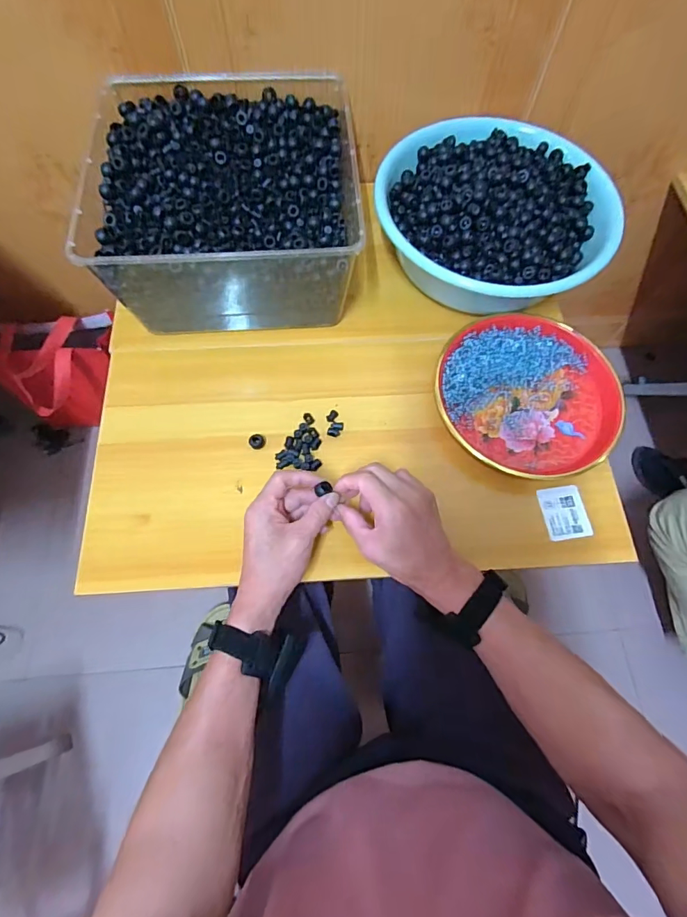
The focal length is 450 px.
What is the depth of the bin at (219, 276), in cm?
55.9
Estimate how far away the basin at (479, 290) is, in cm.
59.0
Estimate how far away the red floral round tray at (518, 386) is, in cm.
54.7
